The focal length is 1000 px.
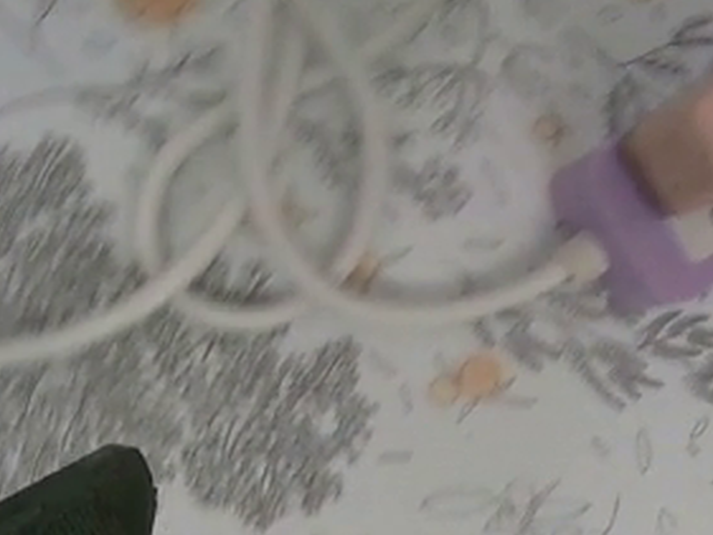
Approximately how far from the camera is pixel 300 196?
28.6cm

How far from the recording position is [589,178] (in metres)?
0.27

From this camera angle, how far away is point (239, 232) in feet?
0.93

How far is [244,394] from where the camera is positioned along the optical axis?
27.9 cm

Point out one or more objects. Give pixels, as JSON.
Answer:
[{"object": "looped white cord", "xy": [29, 351]}]

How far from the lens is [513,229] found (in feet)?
0.96

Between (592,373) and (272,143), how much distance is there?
115mm

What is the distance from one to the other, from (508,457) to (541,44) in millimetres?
124

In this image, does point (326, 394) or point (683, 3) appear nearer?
point (326, 394)

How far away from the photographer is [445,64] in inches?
11.63

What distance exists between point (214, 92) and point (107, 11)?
0.04 meters

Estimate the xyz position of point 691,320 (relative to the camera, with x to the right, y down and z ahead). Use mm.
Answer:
(103, 16, 299)

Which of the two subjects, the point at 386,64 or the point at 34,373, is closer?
the point at 34,373

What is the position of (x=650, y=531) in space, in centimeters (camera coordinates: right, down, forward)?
(9.0, 8.0, 29.1)

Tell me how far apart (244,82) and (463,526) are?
140 millimetres

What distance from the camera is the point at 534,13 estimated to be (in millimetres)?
301

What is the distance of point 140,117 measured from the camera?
283mm
